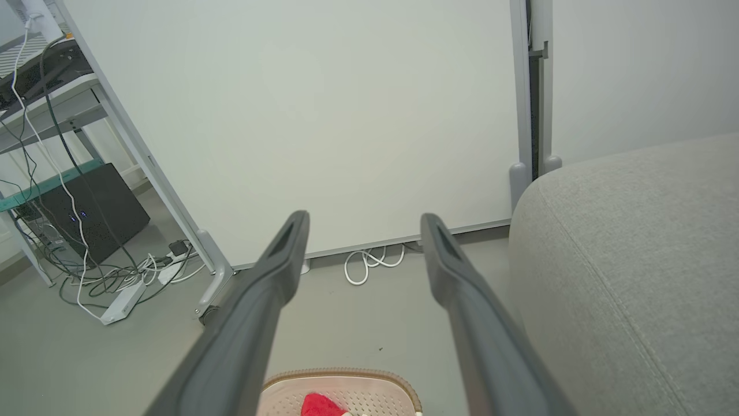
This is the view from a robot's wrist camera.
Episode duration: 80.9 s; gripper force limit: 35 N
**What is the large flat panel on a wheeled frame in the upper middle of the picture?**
A whiteboard

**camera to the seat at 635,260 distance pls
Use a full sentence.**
The distance from the camera to the seat at 635,260 comes out to 24.8 centimeters.

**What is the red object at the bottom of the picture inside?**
The red object is in a basket.

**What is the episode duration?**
80.9 s

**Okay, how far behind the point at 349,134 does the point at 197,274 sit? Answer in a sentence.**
Along the viewing axis, the point at 197,274 lies beyond the point at 349,134 by 46.3 centimeters.

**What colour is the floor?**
Grey

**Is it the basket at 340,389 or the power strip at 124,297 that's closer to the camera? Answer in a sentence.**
Between the basket at 340,389 and the power strip at 124,297, the one more in the foreground is the basket.

